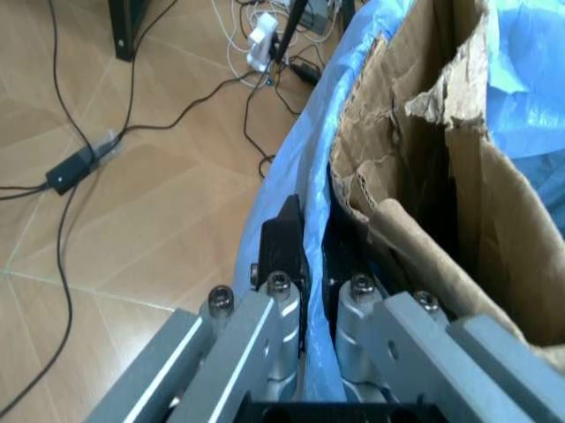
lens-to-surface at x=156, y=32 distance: 1172 mm
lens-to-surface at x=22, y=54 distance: 945 mm
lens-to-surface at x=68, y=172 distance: 810 mm
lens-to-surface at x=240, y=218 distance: 949 mm
